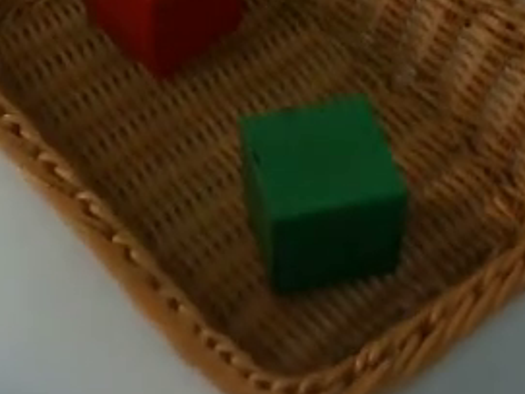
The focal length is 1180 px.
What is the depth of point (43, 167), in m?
0.418
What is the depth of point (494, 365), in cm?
44.3
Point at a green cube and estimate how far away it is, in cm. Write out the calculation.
Location: (324, 179)
Endpoints: (307, 108), (345, 280)
Apparent size = √((345 − 307)² + (280 − 108)²) = 176 px
Real size ≈ 6.6 cm
Depth = focal length × real size / apparent size = 1180 × 6.6 / 176 = 44.2 cm
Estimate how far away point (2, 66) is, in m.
0.516
